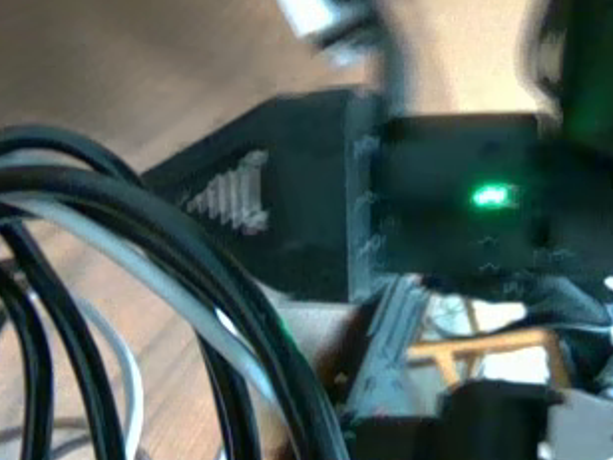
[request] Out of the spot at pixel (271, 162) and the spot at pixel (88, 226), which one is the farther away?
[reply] The spot at pixel (271, 162).
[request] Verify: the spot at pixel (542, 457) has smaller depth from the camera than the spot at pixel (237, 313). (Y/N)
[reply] N.
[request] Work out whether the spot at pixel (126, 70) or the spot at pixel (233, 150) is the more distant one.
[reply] The spot at pixel (126, 70).
